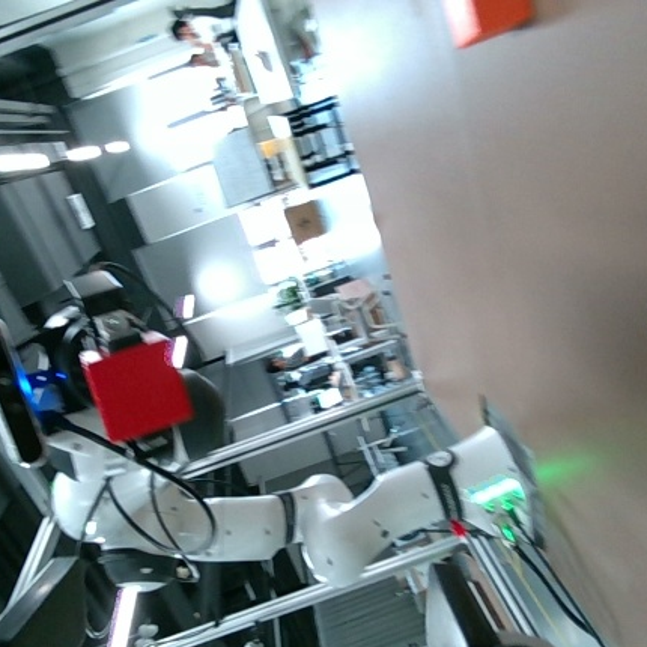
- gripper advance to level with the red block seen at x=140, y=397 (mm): 152
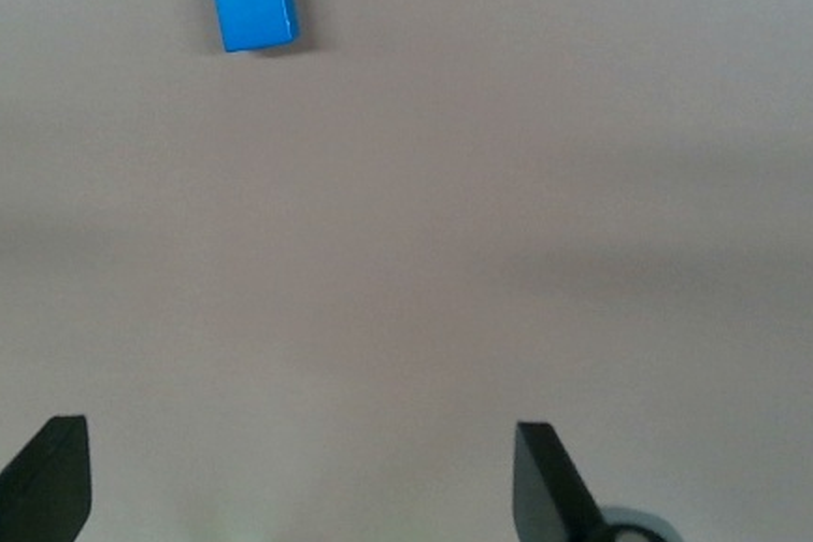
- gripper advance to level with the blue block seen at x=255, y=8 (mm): 368
